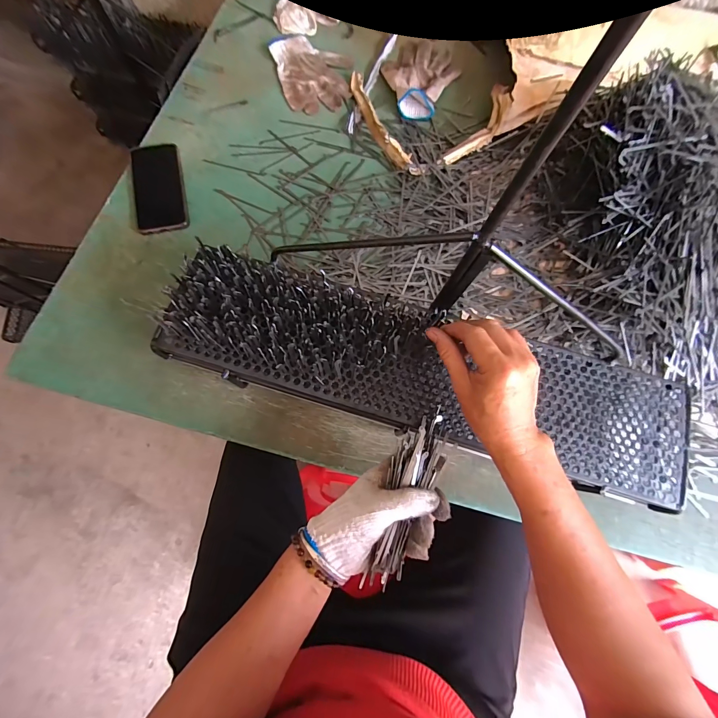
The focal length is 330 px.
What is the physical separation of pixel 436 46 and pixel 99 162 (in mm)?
1411

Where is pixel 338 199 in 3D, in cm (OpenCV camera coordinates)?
(-3.4, -26.3, 55.3)

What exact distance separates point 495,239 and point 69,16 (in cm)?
146.3

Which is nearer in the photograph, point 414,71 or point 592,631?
point 592,631

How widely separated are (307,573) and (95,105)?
65.91 inches

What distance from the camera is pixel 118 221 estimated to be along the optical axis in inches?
20.26

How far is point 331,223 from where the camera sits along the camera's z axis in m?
0.541

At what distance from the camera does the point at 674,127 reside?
0.438 m

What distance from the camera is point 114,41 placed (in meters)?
0.921

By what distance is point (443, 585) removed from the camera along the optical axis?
1.469ft

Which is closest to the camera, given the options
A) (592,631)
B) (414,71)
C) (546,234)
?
(592,631)

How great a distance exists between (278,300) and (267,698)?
14.03 inches

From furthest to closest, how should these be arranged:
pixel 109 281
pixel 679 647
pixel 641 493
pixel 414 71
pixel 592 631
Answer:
1. pixel 679 647
2. pixel 414 71
3. pixel 109 281
4. pixel 641 493
5. pixel 592 631

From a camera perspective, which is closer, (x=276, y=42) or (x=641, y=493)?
(x=641, y=493)

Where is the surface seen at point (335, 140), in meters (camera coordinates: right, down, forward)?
(-0.042, -0.387, 0.592)

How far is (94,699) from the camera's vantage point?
85.6cm

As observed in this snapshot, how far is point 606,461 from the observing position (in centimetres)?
37.0

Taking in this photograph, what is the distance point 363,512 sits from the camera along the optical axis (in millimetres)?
296

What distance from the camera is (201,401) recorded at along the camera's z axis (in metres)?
0.445

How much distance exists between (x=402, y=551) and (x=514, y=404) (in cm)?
17.1

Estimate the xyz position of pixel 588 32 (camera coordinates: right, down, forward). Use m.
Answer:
(0.423, -0.602, 0.615)

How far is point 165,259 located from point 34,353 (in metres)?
0.211

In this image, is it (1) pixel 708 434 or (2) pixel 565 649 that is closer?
(2) pixel 565 649
